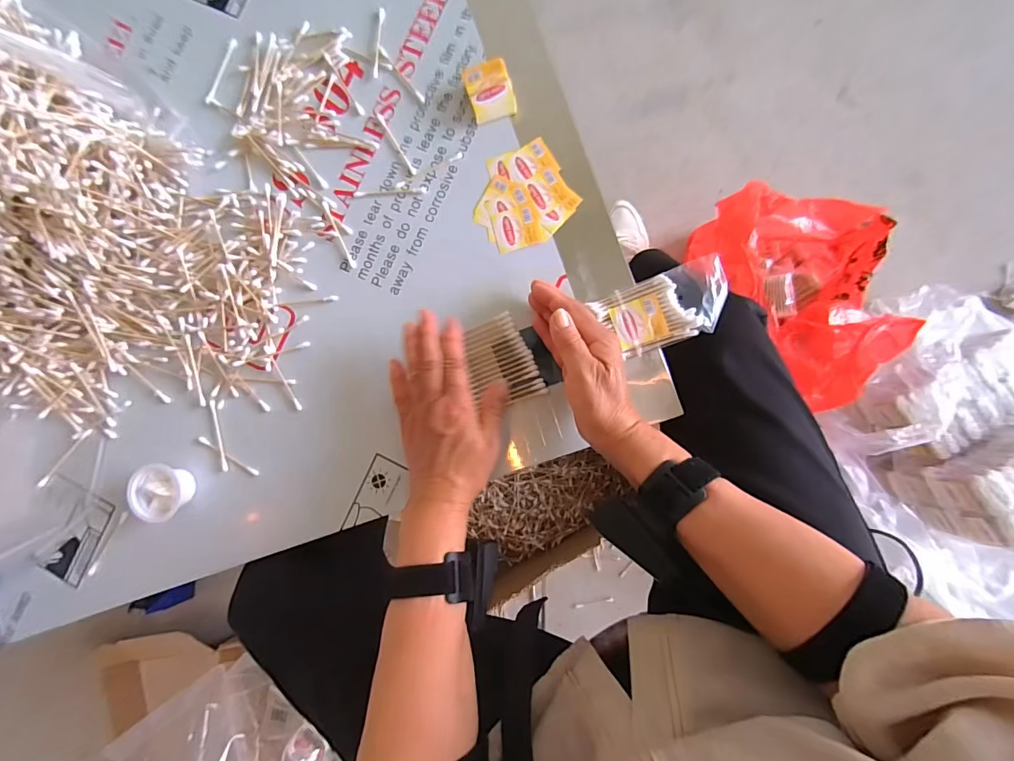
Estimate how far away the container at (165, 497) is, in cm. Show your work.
Opposite edges: (126, 491), (195, 491)
Physical size ≈ 6.8 cm
Size in pixels = 195 − 126 = 69 px
Focal length ≈ 430 px
Distance from the camera = focal length × physical size ÷ size in pixels = 430 × 6.8 ÷ 69 = 42.4 cm
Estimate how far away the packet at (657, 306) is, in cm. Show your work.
Opposite edges: (596, 318), (724, 272)
Physical size ≈ 12.3 cm
Size in pixels = √((724 − 596)² + (318 − 272)²) = 136 px
Distance from the camera = focal length × physical size ÷ size in pixels = 430 × 12.3 ÷ 136 = 38.9 cm
